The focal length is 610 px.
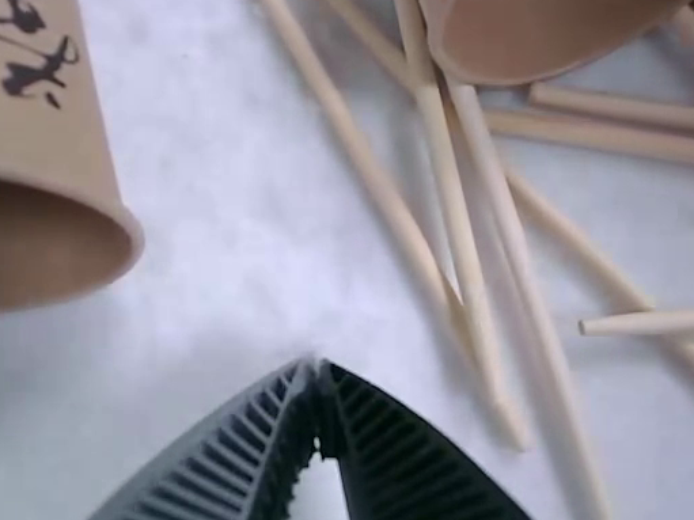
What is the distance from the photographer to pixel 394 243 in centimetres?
14.0

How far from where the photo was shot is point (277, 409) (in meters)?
0.112

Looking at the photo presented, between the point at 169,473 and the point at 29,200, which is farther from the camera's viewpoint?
the point at 29,200

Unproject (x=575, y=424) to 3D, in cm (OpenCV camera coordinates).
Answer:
(4.8, 3.5, 12.9)

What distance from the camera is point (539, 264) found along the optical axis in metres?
0.137

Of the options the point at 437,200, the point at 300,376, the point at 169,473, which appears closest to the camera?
the point at 169,473

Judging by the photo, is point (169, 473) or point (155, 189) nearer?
point (169, 473)

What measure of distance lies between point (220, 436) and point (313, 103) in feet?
0.267

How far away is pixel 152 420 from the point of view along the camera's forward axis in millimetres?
136

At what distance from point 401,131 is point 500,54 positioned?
27 millimetres

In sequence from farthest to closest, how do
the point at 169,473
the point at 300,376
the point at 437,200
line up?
the point at 437,200, the point at 300,376, the point at 169,473

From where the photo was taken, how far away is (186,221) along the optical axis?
0.471 ft

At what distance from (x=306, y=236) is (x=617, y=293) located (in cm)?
7.0

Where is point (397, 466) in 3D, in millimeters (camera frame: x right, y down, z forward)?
(8, 33, 97)

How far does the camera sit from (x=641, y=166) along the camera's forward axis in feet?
0.457

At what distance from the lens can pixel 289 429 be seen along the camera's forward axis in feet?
0.350

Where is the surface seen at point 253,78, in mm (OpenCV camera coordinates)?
(-23, -44, 149)

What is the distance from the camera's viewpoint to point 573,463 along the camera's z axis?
12.9 cm

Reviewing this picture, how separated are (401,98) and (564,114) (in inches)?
1.48

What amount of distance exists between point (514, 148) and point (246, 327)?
7.4 cm

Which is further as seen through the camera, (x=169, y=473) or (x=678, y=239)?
(x=678, y=239)

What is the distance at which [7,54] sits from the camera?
95 mm

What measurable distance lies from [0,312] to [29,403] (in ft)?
0.073
